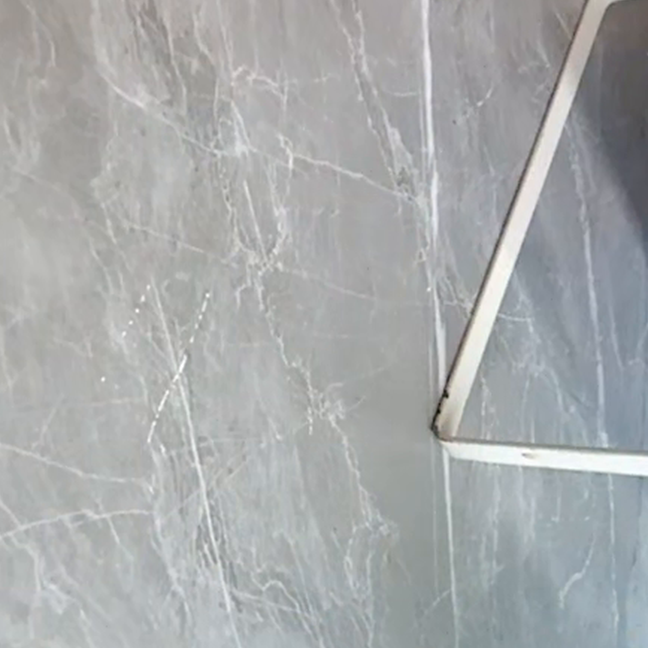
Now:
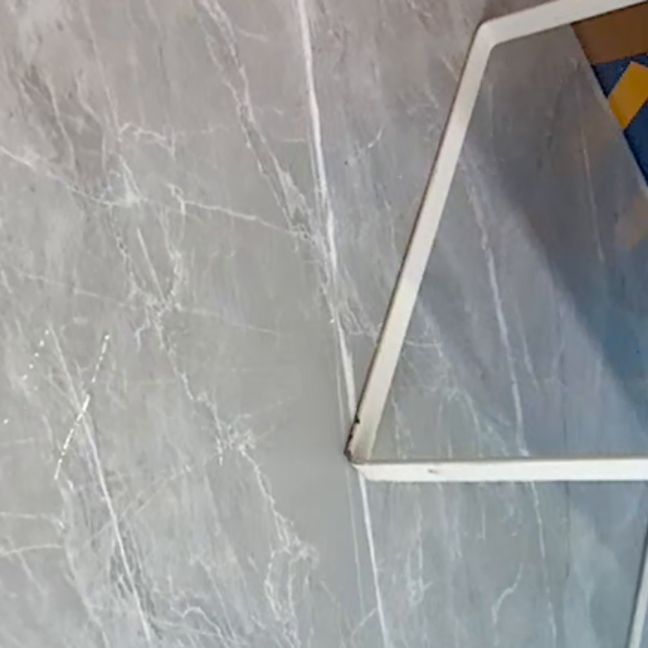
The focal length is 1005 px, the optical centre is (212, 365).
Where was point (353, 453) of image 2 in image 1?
[439, 429]
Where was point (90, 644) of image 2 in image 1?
[172, 614]
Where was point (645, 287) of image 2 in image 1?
out of view
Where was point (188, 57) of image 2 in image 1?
out of view
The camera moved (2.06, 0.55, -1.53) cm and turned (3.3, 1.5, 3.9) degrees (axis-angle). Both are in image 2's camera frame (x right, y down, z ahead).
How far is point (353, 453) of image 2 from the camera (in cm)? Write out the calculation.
Match in image 1: (439, 429)
Lens distortion: small
Corrected for the turn = (439, 429) rotated by (-3.3, -1.5, -3.9) degrees = (418, 472)
Shift in x = 418 - 353 = 65 px
Pixels from centre = 418 - 212 = 206 px
Depth = (focal length * move right - pixels from centre * move ahead) / shift = (1005 * 2.06 - 206 * (-1.53)) / 65 = (2070.3 - (-315.18)) / 65 = 2385.48 / 65 = 36.7 cm
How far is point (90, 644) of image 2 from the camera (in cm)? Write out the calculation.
Match in image 1: (172, 614)
Lens distortion: small, but non-square pixels can throw off triangulation
Depth ≈ 27.3 cm
